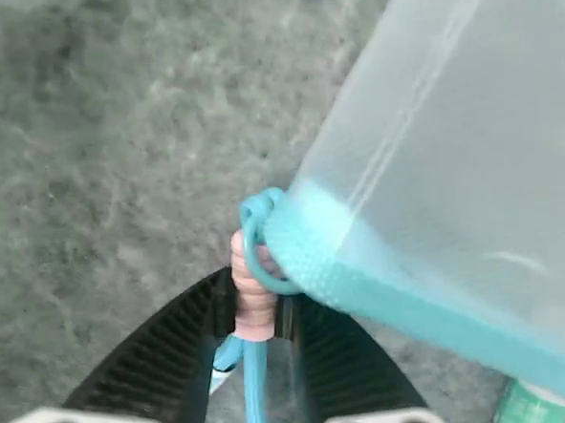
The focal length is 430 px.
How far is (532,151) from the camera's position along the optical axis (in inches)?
4.48

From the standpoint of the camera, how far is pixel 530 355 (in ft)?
0.422

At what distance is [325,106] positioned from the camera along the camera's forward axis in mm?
111

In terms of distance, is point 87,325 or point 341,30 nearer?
point 341,30

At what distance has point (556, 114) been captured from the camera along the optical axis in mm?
110

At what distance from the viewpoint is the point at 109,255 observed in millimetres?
129

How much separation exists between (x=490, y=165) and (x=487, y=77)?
0.023 metres

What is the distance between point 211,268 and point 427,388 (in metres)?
0.083

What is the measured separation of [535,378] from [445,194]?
2.49 inches

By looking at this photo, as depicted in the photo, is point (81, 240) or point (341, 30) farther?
point (81, 240)

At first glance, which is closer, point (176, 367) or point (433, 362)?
point (176, 367)

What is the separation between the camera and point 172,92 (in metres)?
0.110

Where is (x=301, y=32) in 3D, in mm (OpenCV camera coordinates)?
(5, -43, 104)

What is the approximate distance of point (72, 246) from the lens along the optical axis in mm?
128

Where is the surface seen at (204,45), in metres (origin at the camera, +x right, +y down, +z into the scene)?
(-0.019, -0.040, 0.106)

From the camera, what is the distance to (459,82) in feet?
0.354

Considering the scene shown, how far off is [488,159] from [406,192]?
0.023 m
